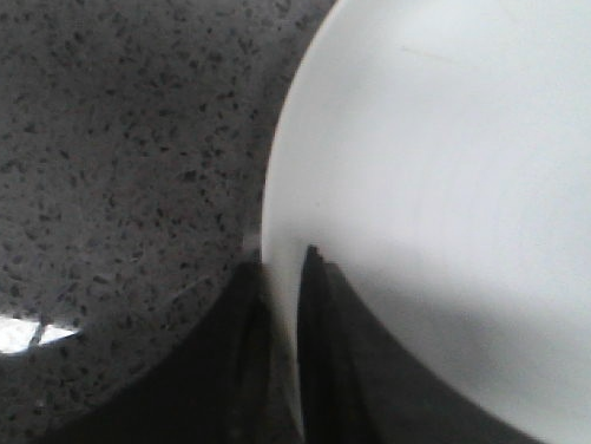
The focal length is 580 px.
**Camera distance of the spot at (76, 229), in centimeters?**
About 13.7 centimetres

**Checking: how far is the spot at (409, 43) from my camera right now, in centimeters?**
About 15.2 centimetres

**Camera-to-spot at (354, 276) range, in centimeters?**
About 14.8 centimetres

**What is the distance between the spot at (76, 229) and the spot at (264, 117), measured point to point, in centimeters?**
About 5.3 centimetres

**Between the spot at (58, 379) and the spot at (341, 52), how far is it, in centimeters?**
About 10.3 centimetres

